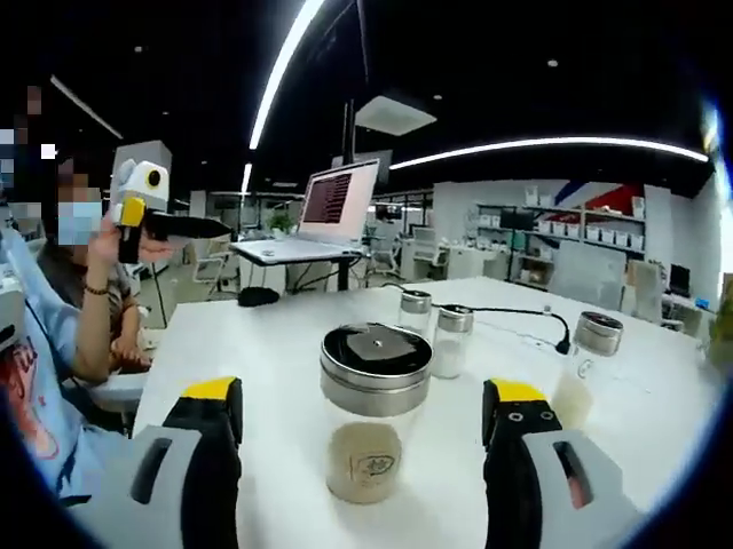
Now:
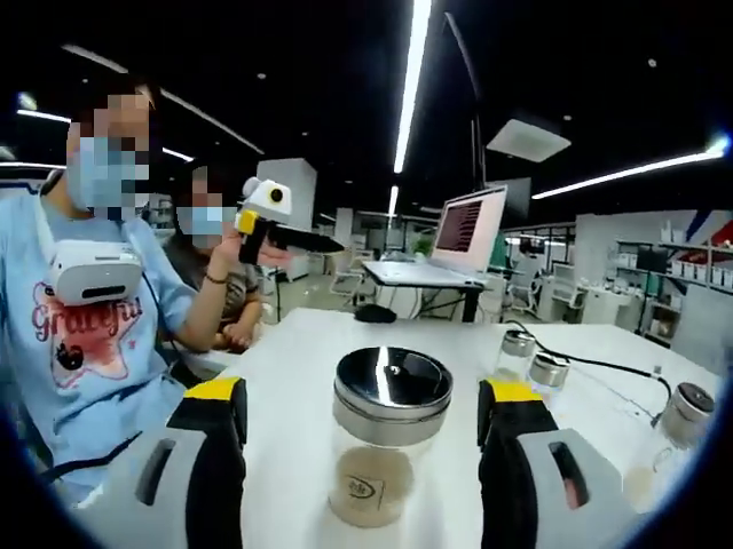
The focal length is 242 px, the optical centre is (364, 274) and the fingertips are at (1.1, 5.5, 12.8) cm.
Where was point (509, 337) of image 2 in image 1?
[406, 298]
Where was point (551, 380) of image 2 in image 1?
[461, 327]
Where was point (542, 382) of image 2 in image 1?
[452, 330]
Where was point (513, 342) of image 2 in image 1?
[412, 301]
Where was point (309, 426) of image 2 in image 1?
[266, 419]
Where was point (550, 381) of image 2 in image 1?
[460, 328]
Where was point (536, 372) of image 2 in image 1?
[444, 323]
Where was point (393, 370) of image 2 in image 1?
[376, 343]
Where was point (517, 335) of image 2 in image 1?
[413, 295]
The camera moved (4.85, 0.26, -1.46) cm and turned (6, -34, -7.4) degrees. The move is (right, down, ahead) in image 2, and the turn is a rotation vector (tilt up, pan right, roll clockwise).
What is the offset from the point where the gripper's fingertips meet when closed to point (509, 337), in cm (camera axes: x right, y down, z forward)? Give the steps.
Same point in image 1: (406, 298)
Lens distortion: too large to triangulate
Estimated depth ≈ 25.5 cm
Right of the camera ≈ 18.0 cm
Down from the camera ≈ 8.0 cm
From the fingertips = (right, down, depth) − fingertips = (18.0, 8.0, 25.5) − (1.1, 5.5, 12.8) = (16.9, 2.5, 12.7) cm
Is that point where the fingertips would close? no
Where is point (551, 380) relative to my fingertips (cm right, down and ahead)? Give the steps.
Same point in image 1: (461, 327)
Lens distortion: too large to triangulate
Estimated depth ≈ 16.4 cm
Right of the camera ≈ 18.1 cm
Down from the camera ≈ 10.3 cm
From the fingertips = (right, down, depth) − fingertips = (18.1, 10.3, 16.4) − (1.1, 5.5, 12.8) = (17.0, 4.8, 3.6) cm
Is that point where the fingertips would close? no
